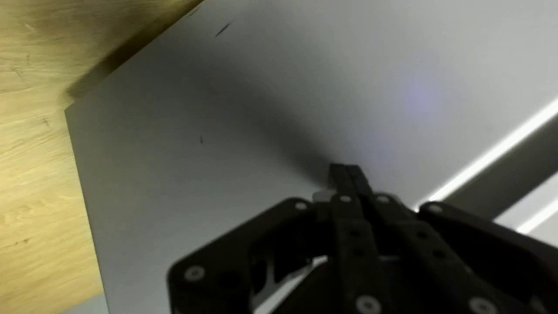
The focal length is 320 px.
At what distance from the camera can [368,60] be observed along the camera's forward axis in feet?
0.642

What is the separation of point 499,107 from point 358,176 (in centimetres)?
9.6

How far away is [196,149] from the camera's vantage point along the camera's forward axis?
217 mm

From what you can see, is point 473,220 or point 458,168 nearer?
point 473,220

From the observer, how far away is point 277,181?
198mm

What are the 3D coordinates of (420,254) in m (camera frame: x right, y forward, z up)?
(0.039, 0.090, -0.027)

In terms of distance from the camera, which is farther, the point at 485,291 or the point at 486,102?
the point at 486,102

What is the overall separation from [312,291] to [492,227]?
69 mm

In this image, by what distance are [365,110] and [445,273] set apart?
12.5 centimetres

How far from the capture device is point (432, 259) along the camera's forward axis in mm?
88

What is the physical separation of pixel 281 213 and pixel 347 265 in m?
0.038

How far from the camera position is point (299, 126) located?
20.1 cm

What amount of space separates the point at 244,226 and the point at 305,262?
0.033m

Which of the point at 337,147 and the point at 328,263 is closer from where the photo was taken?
the point at 328,263

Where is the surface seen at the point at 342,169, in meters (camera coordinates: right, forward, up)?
(0.031, 0.159, -0.006)

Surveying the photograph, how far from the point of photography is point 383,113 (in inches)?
7.47

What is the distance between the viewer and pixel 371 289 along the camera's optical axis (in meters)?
0.076

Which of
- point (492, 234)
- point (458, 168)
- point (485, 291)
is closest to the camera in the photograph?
point (485, 291)

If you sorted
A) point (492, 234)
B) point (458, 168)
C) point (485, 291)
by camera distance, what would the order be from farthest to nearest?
point (458, 168) → point (492, 234) → point (485, 291)

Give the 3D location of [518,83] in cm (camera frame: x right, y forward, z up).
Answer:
(13.1, 17.7, 4.1)

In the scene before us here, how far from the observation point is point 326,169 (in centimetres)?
19.1

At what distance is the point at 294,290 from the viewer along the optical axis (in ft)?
0.285

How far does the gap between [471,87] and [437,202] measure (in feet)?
0.310
